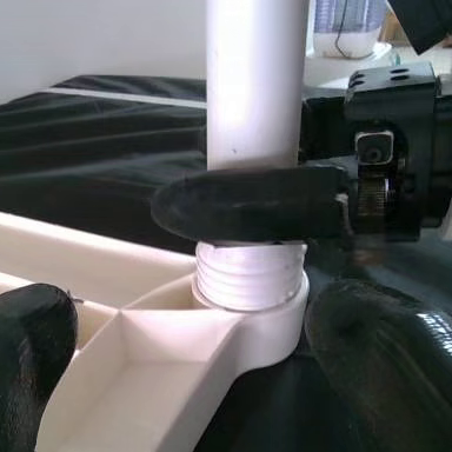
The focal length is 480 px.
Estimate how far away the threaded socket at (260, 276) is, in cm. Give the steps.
Real size ≈ 4.8 cm
Endpoints: (194, 276), (303, 277)
Size in the image = sqrt((303 - 194)^2 + (277 - 276)^2) = 109 px
Depth = focal length * real size / size in the image = 480 * 4.8 / 109 = 21.1 cm
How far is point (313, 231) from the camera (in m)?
0.173
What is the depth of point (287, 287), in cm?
21.0
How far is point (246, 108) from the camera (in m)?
0.173
